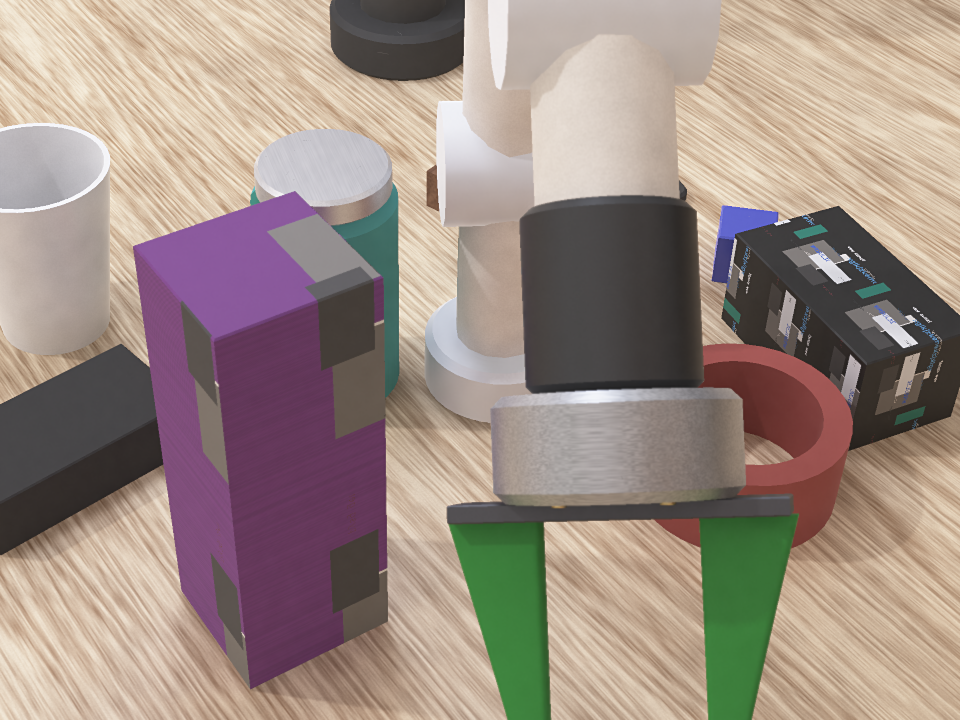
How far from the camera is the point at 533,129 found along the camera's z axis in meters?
0.499

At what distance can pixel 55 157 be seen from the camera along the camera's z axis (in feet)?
2.807

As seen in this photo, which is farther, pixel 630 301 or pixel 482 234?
pixel 482 234

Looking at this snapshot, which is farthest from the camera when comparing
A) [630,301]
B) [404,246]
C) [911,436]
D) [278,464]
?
[404,246]

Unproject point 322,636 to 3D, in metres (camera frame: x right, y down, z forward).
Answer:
(-0.070, 0.124, 0.700)

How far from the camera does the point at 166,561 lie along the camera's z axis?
0.748 metres

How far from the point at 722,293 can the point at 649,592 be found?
0.241 metres

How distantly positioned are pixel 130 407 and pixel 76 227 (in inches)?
3.97

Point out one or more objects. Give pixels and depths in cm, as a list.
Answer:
- box (847,319): 80.7 cm

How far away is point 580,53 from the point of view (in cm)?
48.2

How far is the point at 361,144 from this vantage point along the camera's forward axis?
2.545ft

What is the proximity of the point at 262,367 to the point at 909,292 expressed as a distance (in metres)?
0.393

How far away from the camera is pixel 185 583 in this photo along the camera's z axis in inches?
28.44

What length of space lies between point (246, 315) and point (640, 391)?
0.175 metres

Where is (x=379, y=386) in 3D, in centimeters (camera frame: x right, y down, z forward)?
(-4.0, 1.1, 62.8)

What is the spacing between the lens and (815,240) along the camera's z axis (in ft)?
2.818

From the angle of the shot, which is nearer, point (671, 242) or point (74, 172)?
point (671, 242)

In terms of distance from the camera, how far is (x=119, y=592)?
0.733 meters
